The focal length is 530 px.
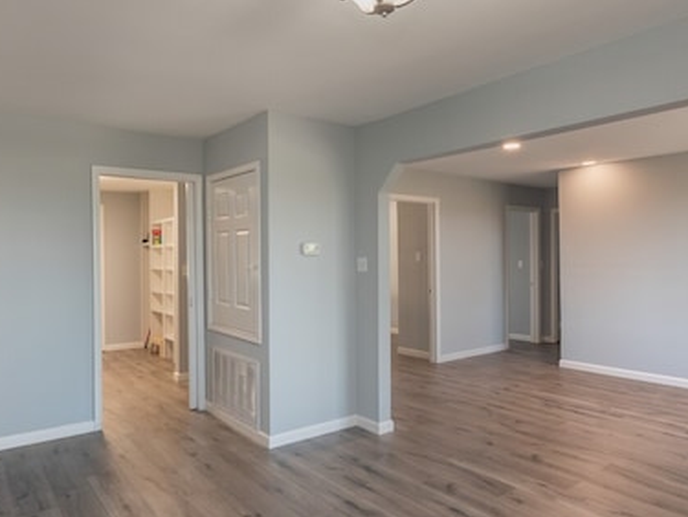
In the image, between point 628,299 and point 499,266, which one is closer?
point 628,299

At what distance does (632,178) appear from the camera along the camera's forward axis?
19.1 feet

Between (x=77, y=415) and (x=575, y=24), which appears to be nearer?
(x=575, y=24)

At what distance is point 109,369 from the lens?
6.68m

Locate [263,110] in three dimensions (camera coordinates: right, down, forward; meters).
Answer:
(-0.59, -1.09, 3.88)

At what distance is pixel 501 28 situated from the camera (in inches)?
96.9

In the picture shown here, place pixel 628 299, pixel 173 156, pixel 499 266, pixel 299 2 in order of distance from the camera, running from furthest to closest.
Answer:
1. pixel 499 266
2. pixel 628 299
3. pixel 173 156
4. pixel 299 2

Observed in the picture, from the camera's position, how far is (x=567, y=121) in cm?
280

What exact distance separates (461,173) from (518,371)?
8.60 feet

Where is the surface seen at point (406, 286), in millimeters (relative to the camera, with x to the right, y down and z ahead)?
(901, 405, 7490)

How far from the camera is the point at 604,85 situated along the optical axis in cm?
263

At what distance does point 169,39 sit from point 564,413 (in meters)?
4.23

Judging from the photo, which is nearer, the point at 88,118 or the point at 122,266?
the point at 88,118

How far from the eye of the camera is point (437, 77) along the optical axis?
10.4ft

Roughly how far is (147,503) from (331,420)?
158cm

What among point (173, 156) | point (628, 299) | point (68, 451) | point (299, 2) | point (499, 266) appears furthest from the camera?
point (499, 266)

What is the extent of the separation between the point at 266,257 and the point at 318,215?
57 centimetres

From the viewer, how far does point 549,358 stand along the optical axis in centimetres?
703

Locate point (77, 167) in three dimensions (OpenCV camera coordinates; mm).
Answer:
(-2116, -725, 4238)

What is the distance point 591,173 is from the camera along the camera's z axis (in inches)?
245

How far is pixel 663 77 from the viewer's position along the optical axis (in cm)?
241

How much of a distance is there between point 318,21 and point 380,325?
2.45 m

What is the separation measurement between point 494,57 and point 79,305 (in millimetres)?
3566
